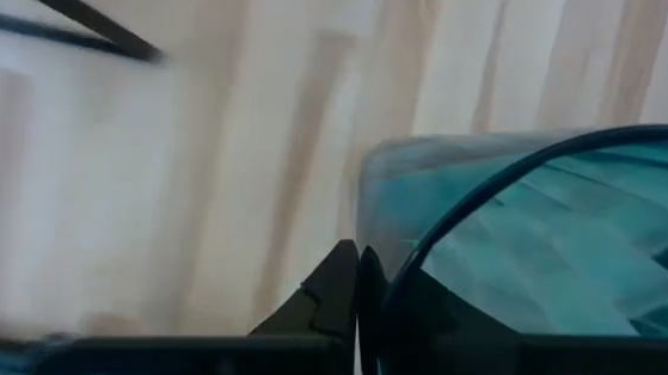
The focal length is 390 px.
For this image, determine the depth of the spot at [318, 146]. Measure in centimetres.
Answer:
30.3
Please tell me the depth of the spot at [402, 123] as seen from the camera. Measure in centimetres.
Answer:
30.9
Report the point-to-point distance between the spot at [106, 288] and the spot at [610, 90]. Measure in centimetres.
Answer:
43.7
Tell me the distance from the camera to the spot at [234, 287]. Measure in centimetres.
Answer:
30.0
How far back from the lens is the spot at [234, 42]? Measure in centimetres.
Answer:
29.3
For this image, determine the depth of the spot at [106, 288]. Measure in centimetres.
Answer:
28.9
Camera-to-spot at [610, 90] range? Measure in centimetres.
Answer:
32.8
